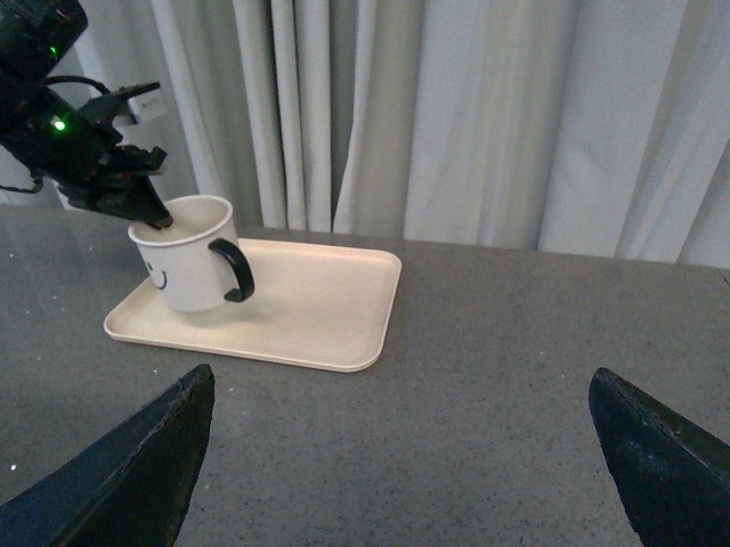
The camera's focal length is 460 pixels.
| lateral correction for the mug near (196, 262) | left |
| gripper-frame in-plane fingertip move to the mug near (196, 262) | 6.7 inches to the left, 5.3 inches down |
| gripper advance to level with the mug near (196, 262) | 12.0 inches |
